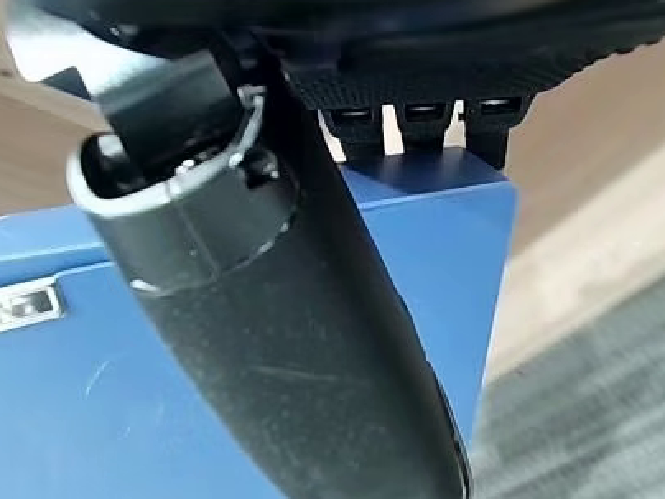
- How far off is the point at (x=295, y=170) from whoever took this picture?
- The point at (x=295, y=170) sits about 6.1 cm away.
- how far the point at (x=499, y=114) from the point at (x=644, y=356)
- 61.0 cm
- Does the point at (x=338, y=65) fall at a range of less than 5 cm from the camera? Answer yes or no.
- No
